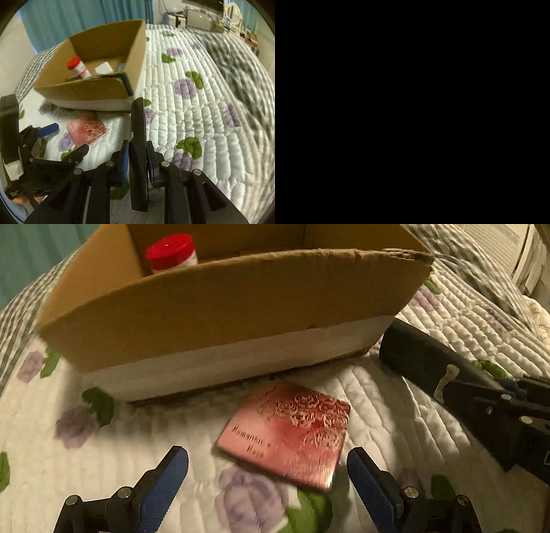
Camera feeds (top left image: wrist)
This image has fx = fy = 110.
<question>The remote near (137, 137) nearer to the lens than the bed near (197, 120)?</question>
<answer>Yes.</answer>
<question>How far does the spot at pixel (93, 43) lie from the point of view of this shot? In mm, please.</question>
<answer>228 millimeters.</answer>
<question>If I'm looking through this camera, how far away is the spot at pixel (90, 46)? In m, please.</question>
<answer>0.239 meters.</answer>
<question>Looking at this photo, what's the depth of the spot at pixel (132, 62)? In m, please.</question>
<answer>0.121 meters.</answer>
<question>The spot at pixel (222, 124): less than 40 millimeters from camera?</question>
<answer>No.</answer>
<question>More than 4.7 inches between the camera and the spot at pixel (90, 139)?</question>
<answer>Yes.</answer>
